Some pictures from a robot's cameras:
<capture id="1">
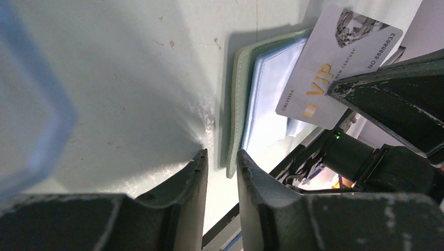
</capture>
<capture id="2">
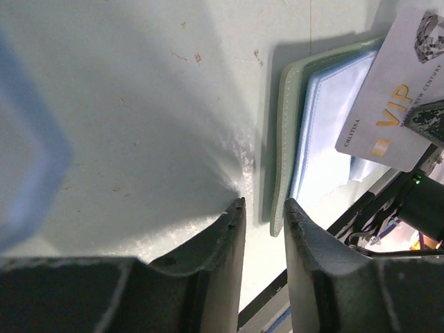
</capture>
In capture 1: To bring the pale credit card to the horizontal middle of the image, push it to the left.
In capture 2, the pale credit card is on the right.
